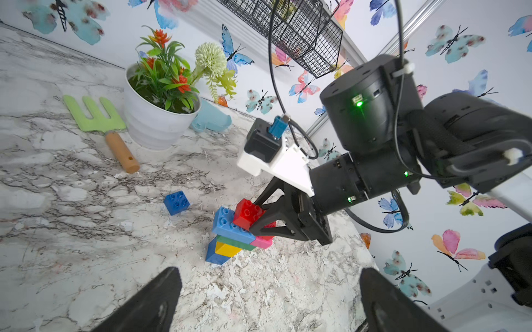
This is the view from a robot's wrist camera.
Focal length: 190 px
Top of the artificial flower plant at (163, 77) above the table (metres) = 0.192
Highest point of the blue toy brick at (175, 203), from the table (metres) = 0.024
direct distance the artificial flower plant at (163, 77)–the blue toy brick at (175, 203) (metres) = 0.204
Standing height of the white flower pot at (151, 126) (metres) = 0.105
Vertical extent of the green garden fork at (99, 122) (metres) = 0.026
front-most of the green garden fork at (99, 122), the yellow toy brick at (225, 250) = yellow toy brick
